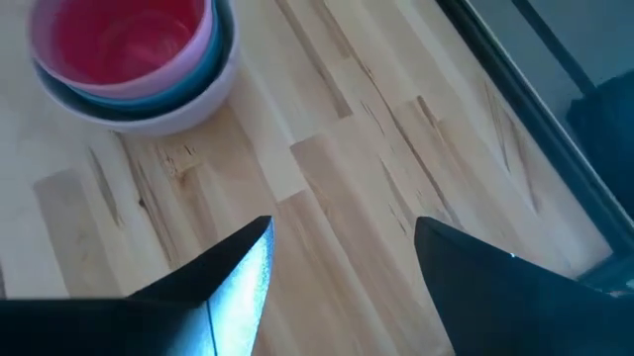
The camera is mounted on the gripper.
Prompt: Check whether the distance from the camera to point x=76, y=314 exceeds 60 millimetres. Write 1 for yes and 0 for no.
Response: 0

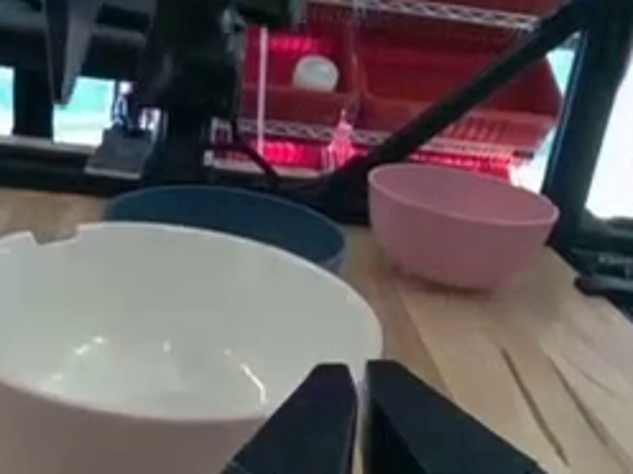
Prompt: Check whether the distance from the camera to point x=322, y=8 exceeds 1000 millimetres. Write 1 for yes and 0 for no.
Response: 1

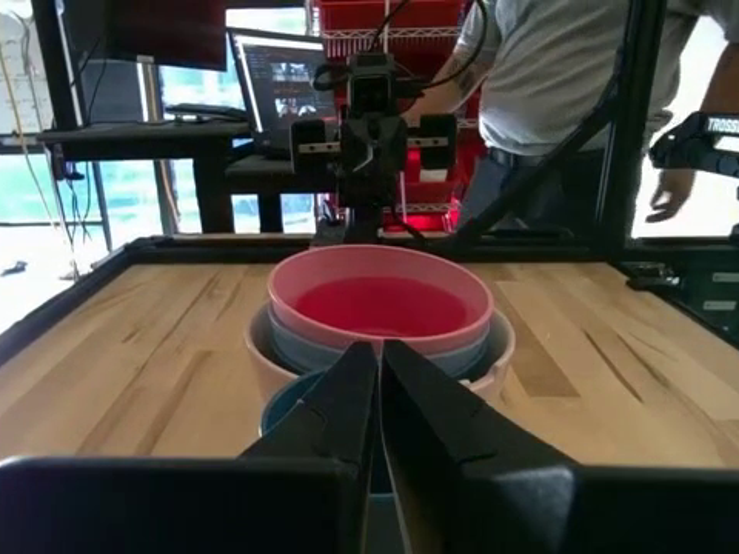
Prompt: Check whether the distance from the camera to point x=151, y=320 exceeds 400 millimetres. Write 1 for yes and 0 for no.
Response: 1

